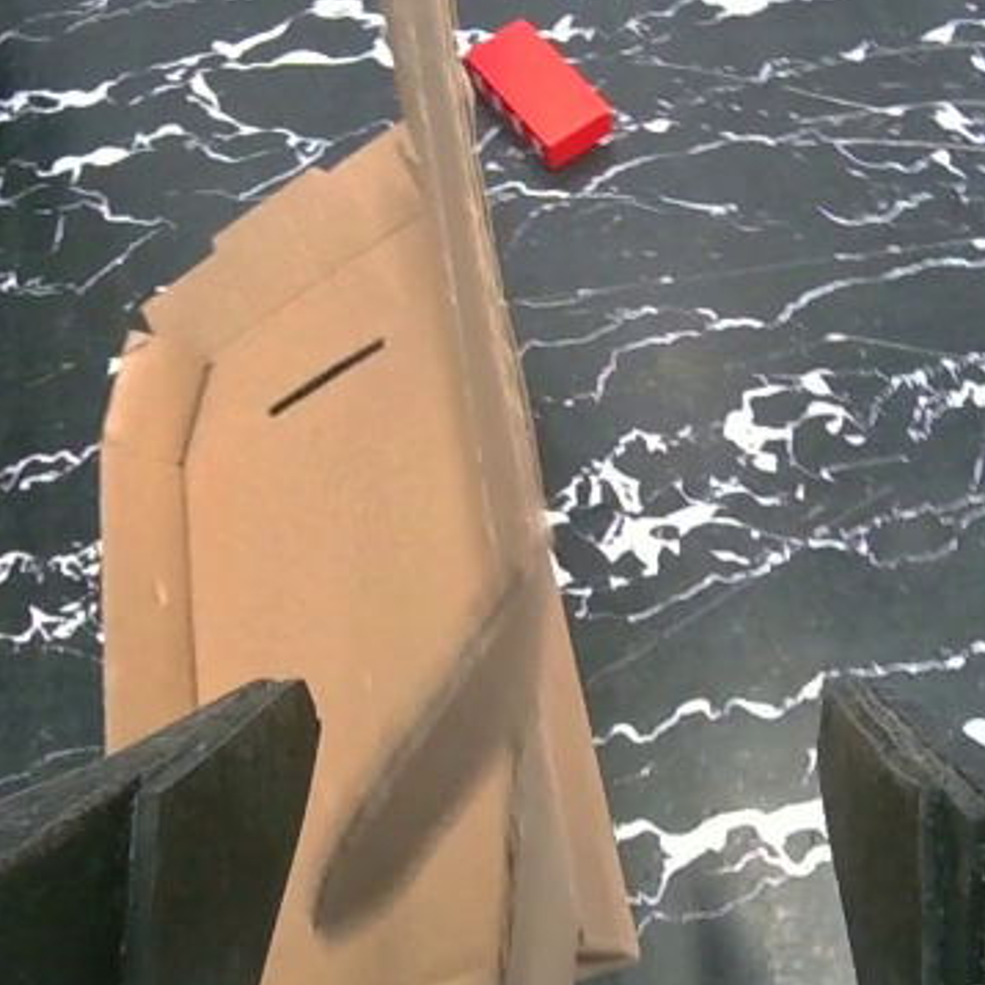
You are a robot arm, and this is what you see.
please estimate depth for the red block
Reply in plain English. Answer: Somewhere near 40.1 centimeters.
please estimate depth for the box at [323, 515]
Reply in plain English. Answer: Somewhere near 32.2 centimeters.
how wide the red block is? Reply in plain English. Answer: roughly 3.2 centimeters
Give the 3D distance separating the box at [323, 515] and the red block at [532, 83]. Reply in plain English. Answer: The distance is about 19.2 centimeters.
